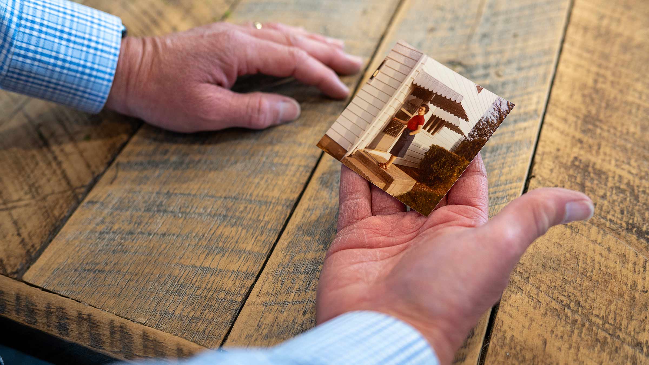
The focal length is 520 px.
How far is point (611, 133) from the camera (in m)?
0.32
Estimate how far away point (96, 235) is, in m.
0.31
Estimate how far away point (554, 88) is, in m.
0.34
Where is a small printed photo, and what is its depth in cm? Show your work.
Position in the image: (414, 126)
Edges: (335, 158), (500, 97)
Size in the image = sqrt((500 - 335)^2 + (158 - 97)^2) = 176 px
True size: about 9.5 cm
Depth = focal length * true size / size in the image = 520 * 9.5 / 176 = 28.1 cm
